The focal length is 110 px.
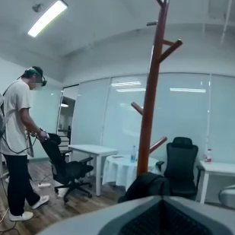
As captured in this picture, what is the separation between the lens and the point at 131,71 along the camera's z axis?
2654 millimetres

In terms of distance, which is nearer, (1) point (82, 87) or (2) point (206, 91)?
(2) point (206, 91)

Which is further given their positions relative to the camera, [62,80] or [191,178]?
[62,80]

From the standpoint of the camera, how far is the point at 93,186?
6.910ft

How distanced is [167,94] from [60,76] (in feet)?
11.88

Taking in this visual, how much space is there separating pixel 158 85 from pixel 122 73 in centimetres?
96.8

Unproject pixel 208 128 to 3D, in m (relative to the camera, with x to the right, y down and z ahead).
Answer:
(1.522, 0.126, 1.554)

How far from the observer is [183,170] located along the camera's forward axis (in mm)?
1434

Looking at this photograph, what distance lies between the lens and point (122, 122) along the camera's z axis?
8.198 ft

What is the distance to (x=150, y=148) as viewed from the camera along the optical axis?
0.32 metres

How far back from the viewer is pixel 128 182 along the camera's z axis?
49.40 inches

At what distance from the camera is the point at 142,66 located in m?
2.53

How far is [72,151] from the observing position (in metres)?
2.29

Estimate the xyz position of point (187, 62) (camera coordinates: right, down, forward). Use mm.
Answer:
(1313, -1194, 2003)

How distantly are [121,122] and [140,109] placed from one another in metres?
2.14

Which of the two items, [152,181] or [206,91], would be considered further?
[206,91]

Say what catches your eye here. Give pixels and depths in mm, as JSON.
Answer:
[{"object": "rack", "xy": [152, 95], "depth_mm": 327}]

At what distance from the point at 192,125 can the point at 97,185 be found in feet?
6.44
